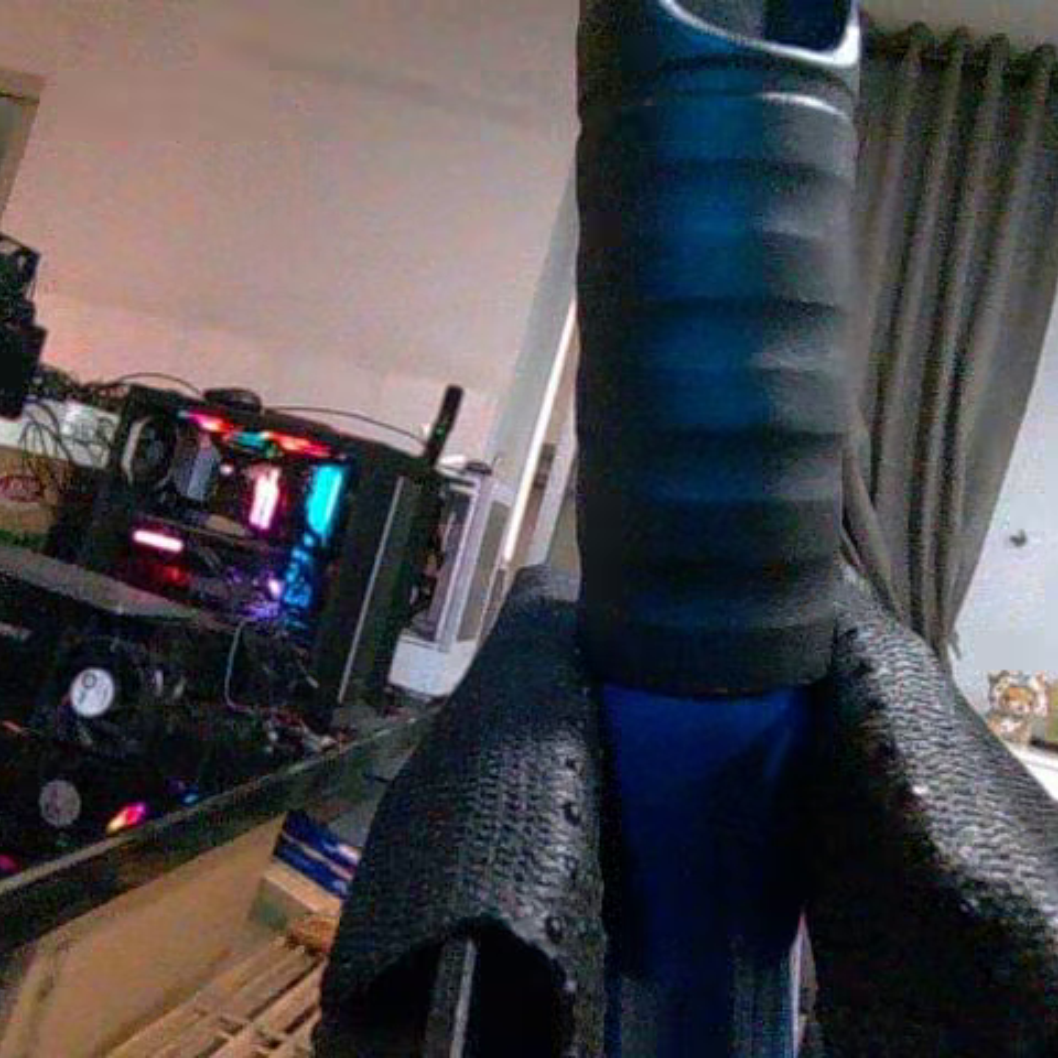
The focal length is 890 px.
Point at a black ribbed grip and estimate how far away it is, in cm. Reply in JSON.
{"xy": [717, 153], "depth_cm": 6.4}
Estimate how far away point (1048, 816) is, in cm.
6.1
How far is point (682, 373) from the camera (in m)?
0.065
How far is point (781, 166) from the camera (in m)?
0.064
